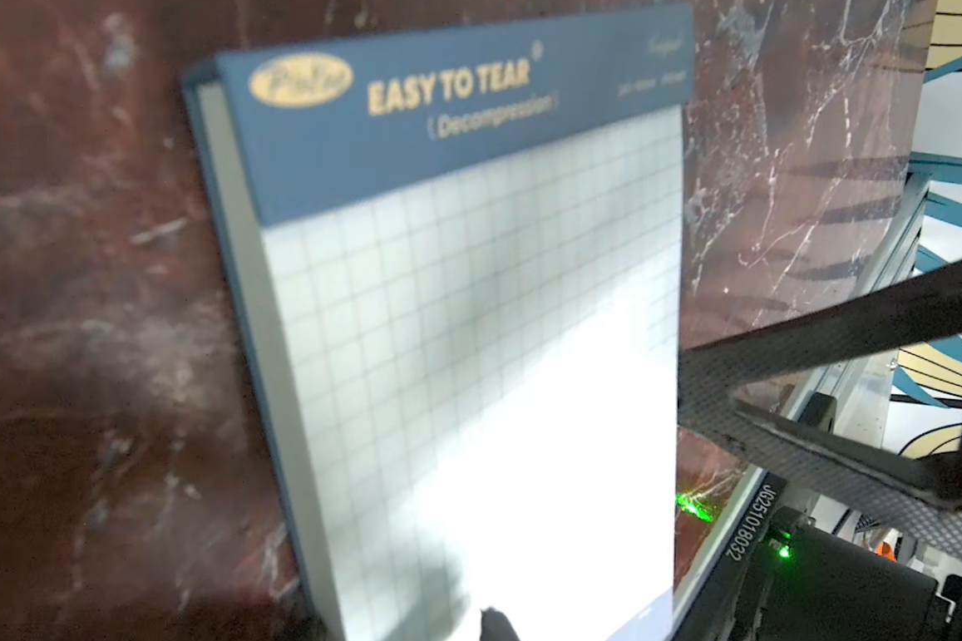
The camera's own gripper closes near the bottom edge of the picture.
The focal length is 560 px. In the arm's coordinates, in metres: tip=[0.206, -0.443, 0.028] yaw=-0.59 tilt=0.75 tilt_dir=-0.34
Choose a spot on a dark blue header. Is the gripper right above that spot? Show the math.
Dark blue header: at (372, 115)
Where the gripper would land: (400, 635)
Error right in the picture ≈ -0.008 m
Error up in the picture ≈ 0.078 m
Picture right, in the arm's axes = (cos(yaw), sin(yaw)) = (cos(-0.59), sin(-0.59)) = (0.831, -0.556)
Picture up, in the arm's axes = (-sin(yaw), cos(yaw)) = (0.556, 0.831)
Move = error right × picture right + error up × picture up = -0.008 × (0.831, -0.556) + 0.078 × (0.556, 0.831) = (0.037, 0.069) m
Goal = tip + move = (0.206, -0.443) + (0.037, 0.069) = (0.243, -0.374) m
Distance to move = √(0.037² + 0.069²) = 0.078 m
Lined up (within 0.02 m)? 0.078 ≥ 0.02, so no
